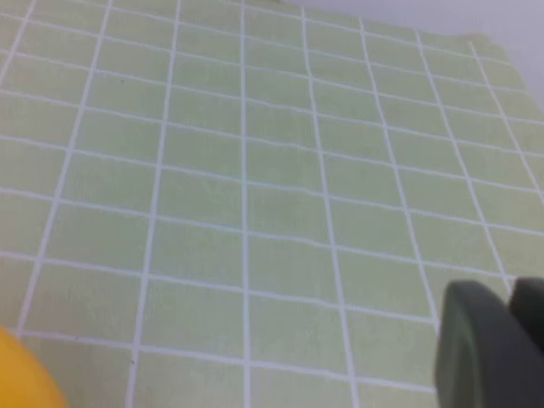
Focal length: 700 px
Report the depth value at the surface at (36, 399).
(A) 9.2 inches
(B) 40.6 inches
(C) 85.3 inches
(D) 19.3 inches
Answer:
A
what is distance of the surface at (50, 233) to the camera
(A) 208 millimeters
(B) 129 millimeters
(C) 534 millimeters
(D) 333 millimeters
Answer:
D
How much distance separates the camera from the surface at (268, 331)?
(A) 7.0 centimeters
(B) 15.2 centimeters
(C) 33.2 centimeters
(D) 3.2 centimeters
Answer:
C
